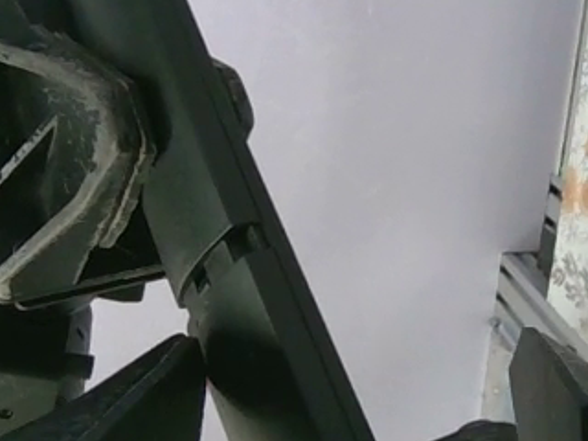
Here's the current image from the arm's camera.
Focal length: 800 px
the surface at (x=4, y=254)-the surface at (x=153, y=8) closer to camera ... the surface at (x=153, y=8)
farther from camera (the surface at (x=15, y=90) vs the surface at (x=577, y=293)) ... the surface at (x=577, y=293)
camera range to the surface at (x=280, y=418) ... 13 centimeters
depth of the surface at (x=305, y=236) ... 73 centimeters
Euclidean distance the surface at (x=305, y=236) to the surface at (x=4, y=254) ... 54 centimeters
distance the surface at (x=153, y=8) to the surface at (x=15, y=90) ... 8 centimeters
